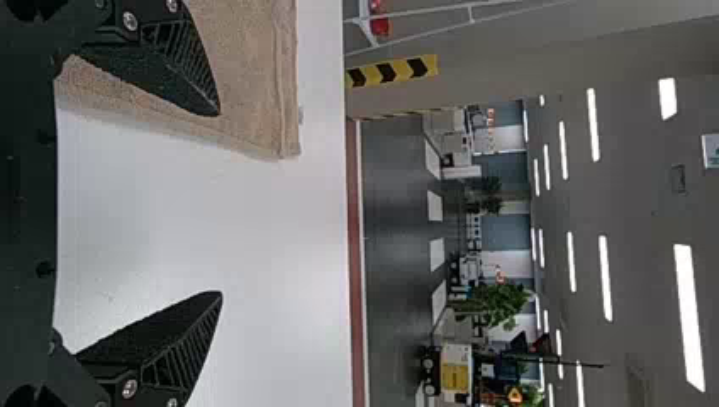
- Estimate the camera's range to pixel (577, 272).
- Estimated at 725.9 centimeters.
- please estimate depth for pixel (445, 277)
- Depth: 835.5 centimeters.
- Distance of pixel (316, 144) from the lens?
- That's 53.1 centimeters.
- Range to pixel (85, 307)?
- 22.2 centimeters from the camera.
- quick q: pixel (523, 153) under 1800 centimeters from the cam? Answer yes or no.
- yes
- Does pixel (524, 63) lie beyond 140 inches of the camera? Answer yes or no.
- no
